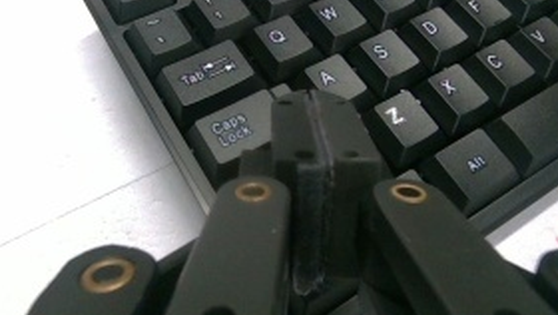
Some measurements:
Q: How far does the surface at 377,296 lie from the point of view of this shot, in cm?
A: That's 7.2 centimeters.
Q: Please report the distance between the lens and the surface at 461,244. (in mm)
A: Approximately 60 millimeters.
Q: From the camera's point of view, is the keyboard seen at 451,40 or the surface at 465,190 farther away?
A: The farther one is the keyboard seen at 451,40.
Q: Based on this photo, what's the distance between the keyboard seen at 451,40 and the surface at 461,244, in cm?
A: That's roughly 8.5 centimeters.
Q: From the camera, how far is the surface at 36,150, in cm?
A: That's 12.4 centimeters.
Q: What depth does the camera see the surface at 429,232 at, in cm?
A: Estimated at 6.2 centimeters.
